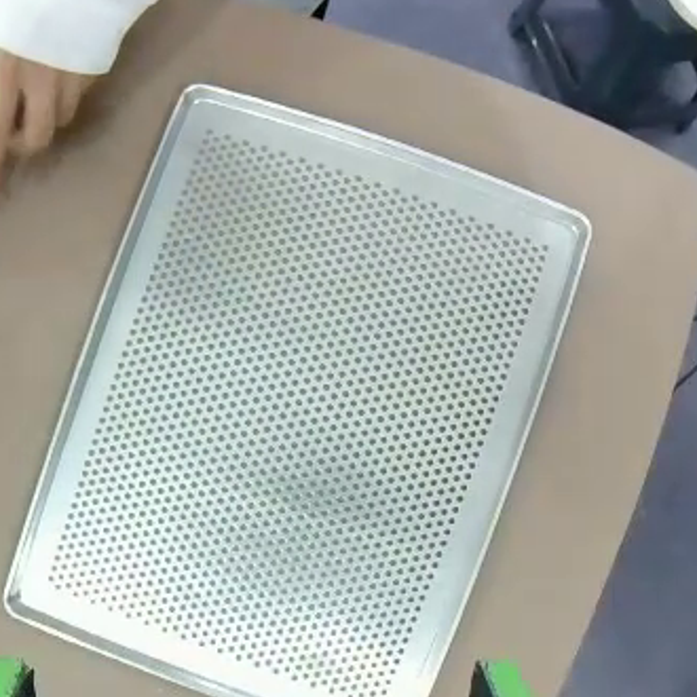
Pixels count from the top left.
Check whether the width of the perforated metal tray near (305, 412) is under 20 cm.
No.
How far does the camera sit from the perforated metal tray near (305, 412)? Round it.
Roughly 52 cm.
